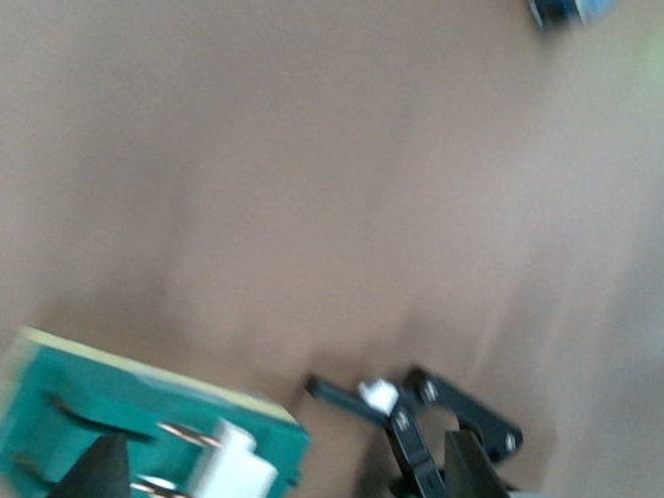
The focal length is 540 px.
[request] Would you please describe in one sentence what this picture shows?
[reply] A slightly blurry view of a plain greyish-brown surface, with a teal container holding a few items at the lower left, a black jointed object near the bottom, and part of a blue object at the top right.
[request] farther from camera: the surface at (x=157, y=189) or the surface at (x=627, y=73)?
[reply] surface at (x=627, y=73)
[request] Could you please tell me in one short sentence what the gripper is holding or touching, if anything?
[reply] The gripper doesn't appear to be holding anything.
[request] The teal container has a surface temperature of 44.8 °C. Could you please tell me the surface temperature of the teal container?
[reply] 44.8 °C
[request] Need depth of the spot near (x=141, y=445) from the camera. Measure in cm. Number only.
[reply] 17.7
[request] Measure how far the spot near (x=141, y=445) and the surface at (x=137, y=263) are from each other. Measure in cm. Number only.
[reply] 7.0
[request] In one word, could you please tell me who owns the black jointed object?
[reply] Unknown
